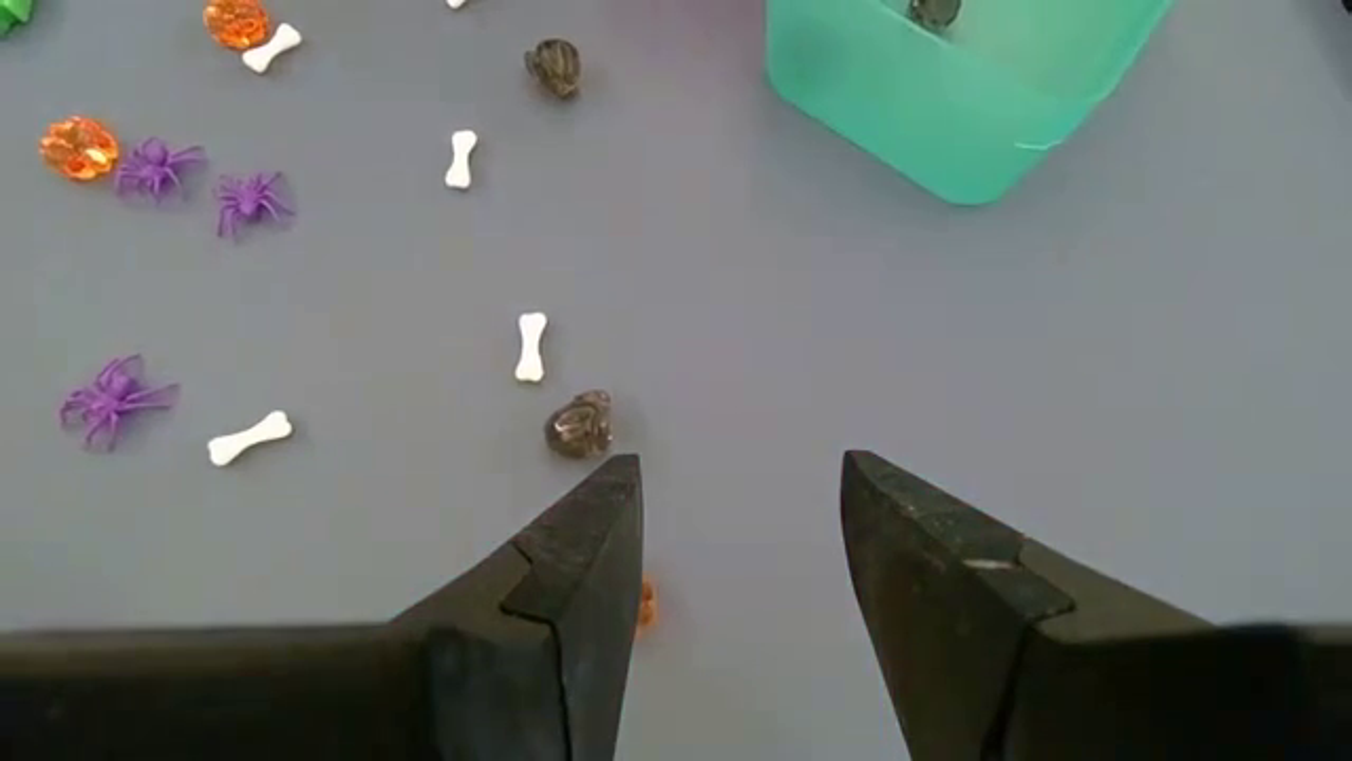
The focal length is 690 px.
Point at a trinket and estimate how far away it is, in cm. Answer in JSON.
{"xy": [579, 423], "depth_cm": 21.8}
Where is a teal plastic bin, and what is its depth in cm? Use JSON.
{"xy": [964, 102], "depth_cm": 22.4}
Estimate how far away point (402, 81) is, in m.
0.283
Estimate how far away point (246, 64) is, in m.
0.284
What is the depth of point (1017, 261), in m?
0.259
